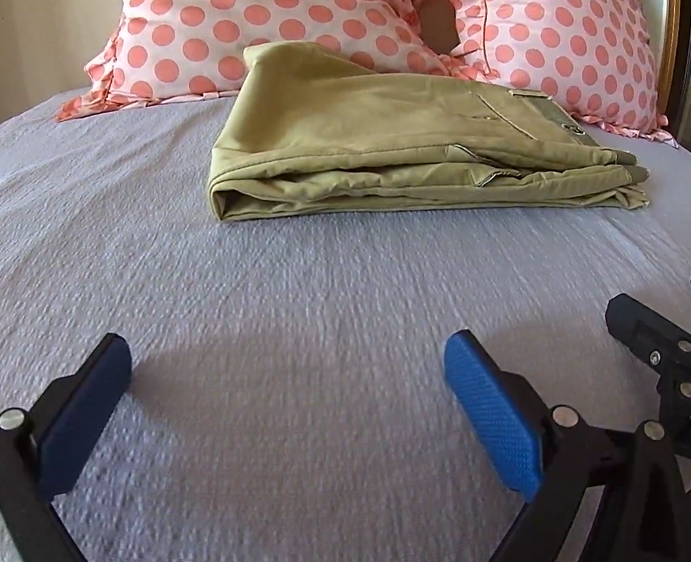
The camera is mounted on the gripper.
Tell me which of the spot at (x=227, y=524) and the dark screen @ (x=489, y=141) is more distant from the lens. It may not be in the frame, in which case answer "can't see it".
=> can't see it
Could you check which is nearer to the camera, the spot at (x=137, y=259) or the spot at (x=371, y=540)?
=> the spot at (x=371, y=540)
